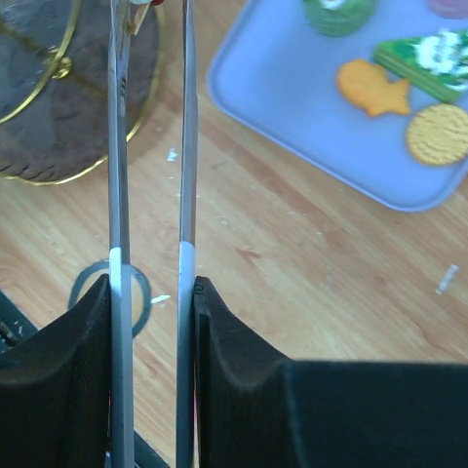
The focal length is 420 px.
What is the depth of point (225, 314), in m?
0.105
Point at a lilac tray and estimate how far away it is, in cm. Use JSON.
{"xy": [271, 78], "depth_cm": 36.5}
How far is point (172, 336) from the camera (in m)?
0.396
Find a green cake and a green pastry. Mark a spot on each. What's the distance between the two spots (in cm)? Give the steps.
Green cake: at (441, 58), depth ≈ 29.8 cm
Green pastry: at (349, 19), depth ≈ 32.5 cm
Difference in the image plane ≈ 6.9 cm
Depth difference = 32.5 - 29.8 = 2.7 cm
Total distance = √(difference in the image plane² + depth difference²) = √(6.9² + 2.7²) = 7.4 cm
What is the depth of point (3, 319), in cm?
45.2
